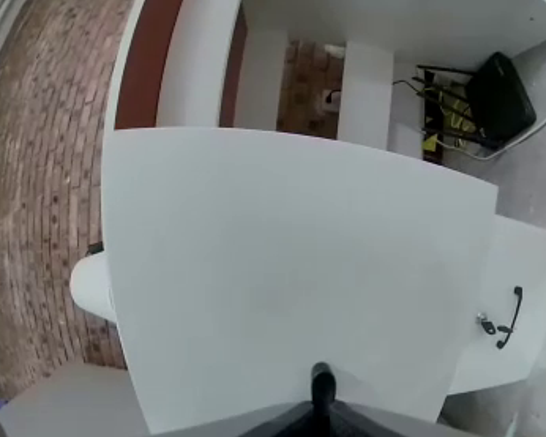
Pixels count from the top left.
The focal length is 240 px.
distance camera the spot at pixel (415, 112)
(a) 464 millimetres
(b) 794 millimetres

b

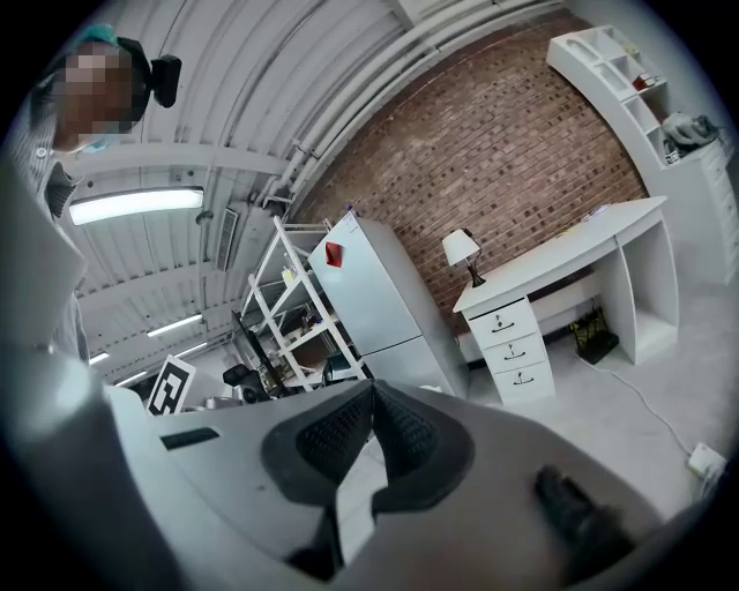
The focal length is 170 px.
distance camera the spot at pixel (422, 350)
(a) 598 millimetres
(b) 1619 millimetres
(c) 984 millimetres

c

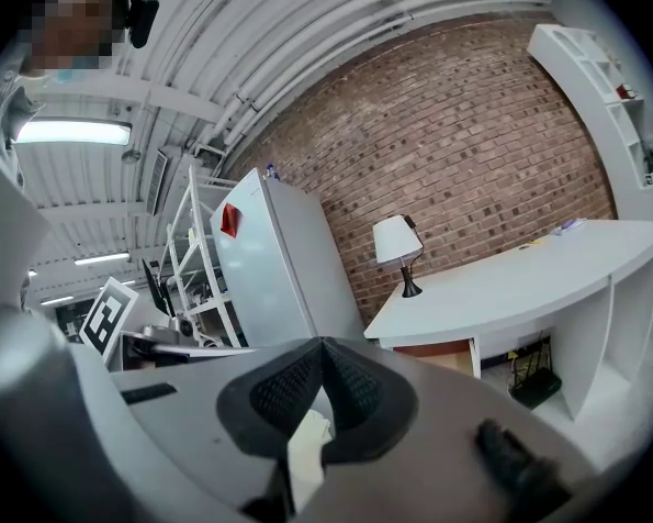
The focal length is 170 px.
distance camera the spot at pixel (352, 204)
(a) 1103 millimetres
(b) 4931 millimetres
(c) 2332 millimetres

a

